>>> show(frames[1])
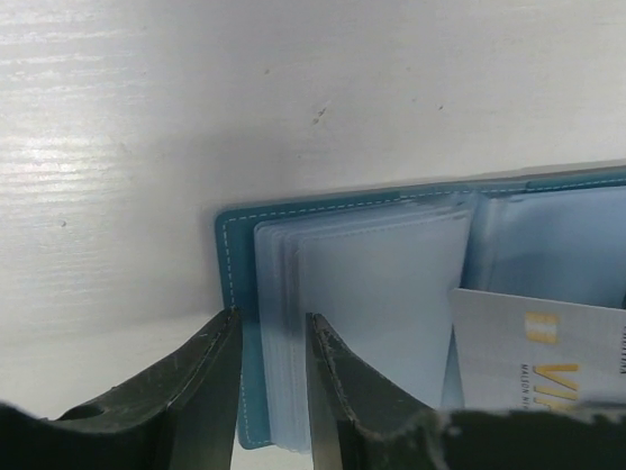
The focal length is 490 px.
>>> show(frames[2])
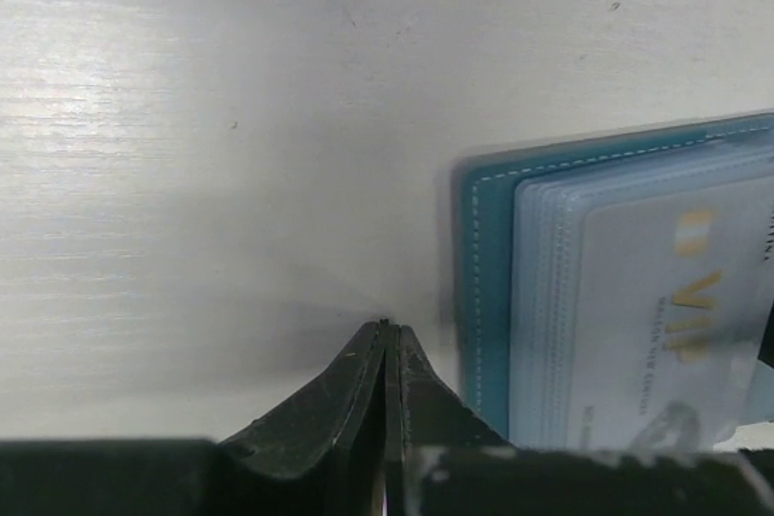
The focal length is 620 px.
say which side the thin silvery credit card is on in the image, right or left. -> Right.
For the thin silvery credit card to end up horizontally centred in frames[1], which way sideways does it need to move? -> Left.
